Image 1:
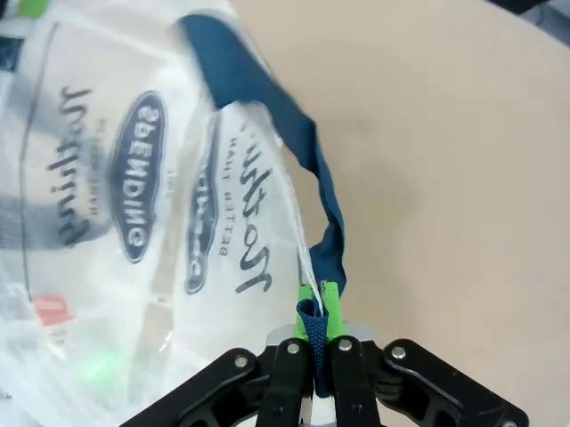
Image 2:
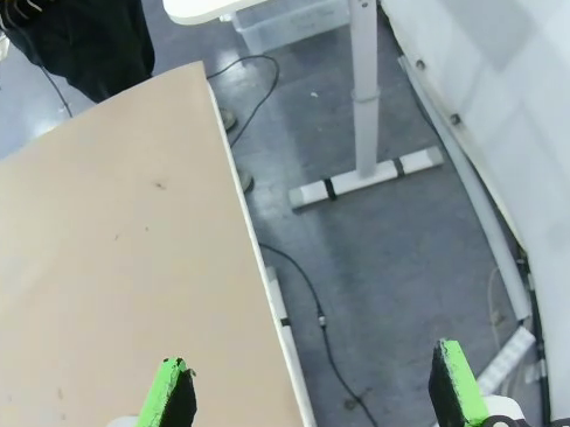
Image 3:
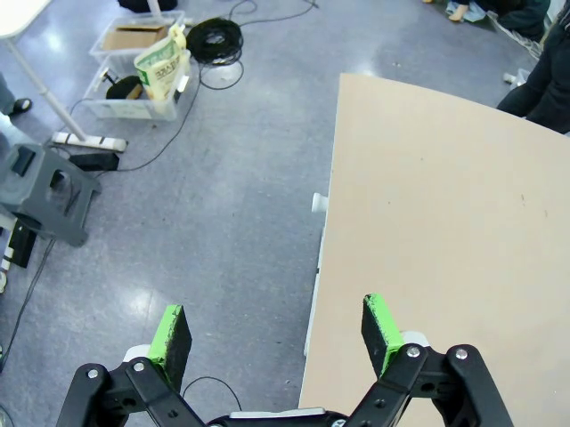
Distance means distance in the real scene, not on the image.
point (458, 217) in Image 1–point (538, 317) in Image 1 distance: 22 centimeters
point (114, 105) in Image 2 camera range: 44 centimeters
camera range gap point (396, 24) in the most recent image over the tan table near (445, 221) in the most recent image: 138 centimeters
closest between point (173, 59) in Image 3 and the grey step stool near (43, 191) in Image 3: The grey step stool near (43, 191) in Image 3
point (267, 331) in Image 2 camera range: 34 centimeters
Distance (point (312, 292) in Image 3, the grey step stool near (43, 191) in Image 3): 119 centimeters
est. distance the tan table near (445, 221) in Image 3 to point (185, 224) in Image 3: 117 centimeters
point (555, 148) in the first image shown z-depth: 30 centimeters
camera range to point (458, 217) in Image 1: 34 centimeters
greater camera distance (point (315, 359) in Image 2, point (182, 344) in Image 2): Point (315, 359) in Image 2
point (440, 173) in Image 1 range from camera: 34 centimeters
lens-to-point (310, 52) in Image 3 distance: 169 centimeters
